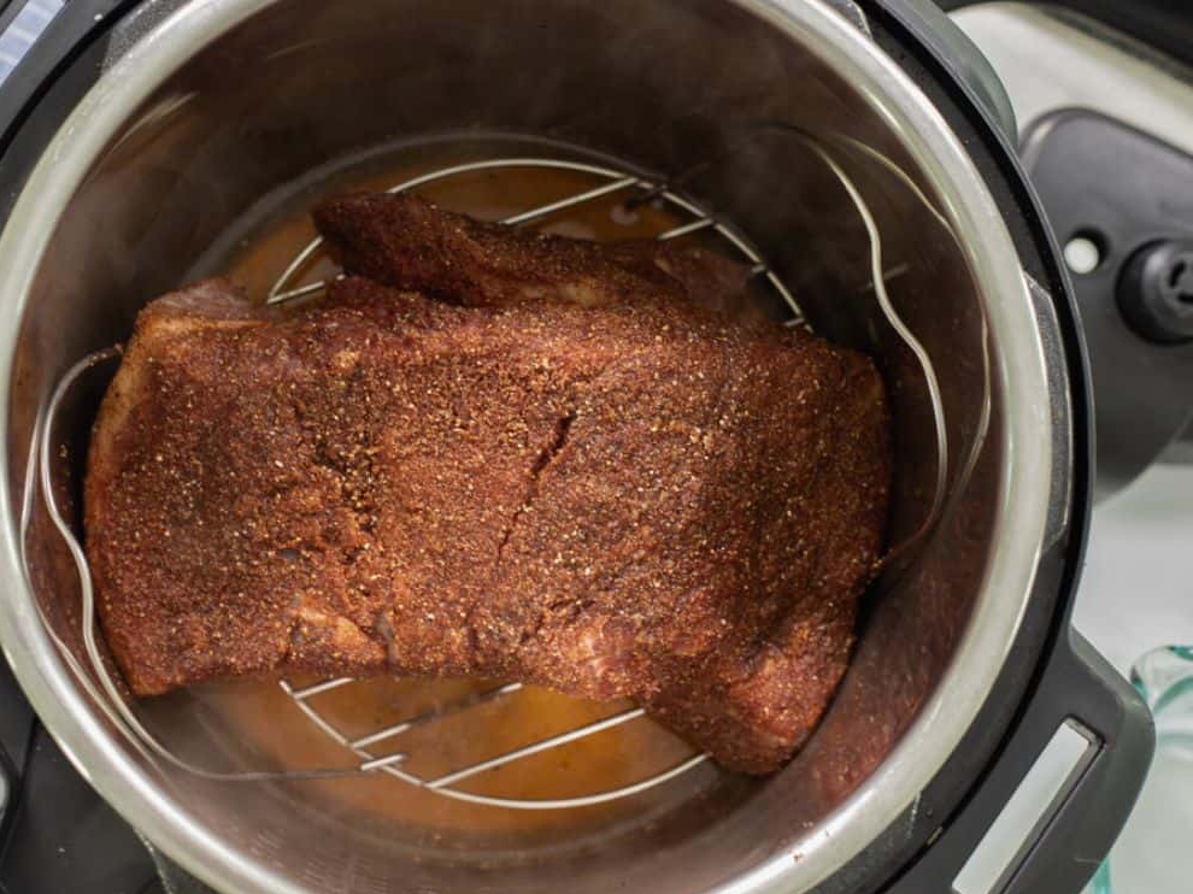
### What is the true length of the metal trivet seen at <483, 698>, not its size in pixels in millimetres? Format: JSON
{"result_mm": 215}

### From this vantage point, how far off is the metal trivet seen at <483, 698> in millimetres? Format: JSON
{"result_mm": 403}

